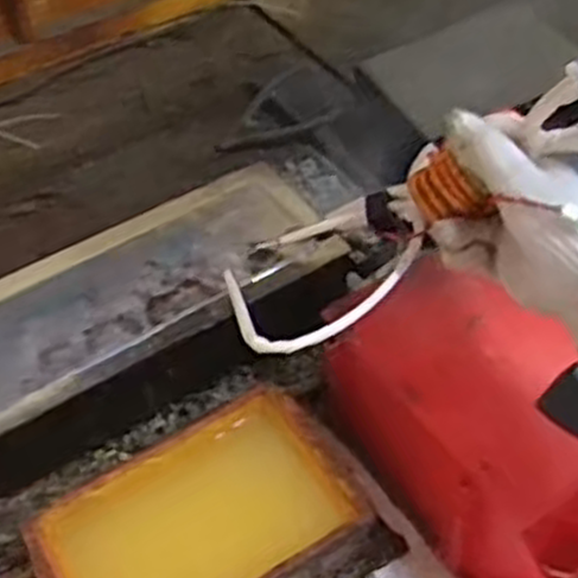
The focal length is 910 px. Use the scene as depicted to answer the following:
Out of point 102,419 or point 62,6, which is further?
point 62,6

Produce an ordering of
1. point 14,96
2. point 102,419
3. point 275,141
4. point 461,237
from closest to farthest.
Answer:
point 461,237, point 102,419, point 275,141, point 14,96

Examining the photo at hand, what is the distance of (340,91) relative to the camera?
100.2 cm

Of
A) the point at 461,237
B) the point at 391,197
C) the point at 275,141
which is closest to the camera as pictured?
the point at 461,237

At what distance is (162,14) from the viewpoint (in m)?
1.194

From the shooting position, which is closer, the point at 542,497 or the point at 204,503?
the point at 542,497

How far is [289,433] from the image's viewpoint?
0.654m

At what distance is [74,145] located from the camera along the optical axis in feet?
3.385

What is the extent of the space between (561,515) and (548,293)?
0.158 metres

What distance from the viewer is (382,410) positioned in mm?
631

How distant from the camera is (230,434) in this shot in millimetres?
660

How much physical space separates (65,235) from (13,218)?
2.46 inches

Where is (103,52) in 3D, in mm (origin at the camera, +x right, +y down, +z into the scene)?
(-238, -304, 1157)

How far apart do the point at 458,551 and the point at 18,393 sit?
12.88 inches

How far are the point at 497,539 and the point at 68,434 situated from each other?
30.9cm

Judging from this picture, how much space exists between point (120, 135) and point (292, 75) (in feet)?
0.694

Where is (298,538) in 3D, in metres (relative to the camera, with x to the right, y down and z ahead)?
(0.006, 0.160, 0.600)

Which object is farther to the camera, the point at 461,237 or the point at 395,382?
the point at 395,382

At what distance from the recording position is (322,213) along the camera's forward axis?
2.527 feet

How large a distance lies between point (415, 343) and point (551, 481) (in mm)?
127

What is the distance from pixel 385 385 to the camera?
2.055 ft

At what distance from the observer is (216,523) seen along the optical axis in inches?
24.12

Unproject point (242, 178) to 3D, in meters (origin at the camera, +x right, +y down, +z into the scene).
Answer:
(-0.042, -0.099, 0.817)
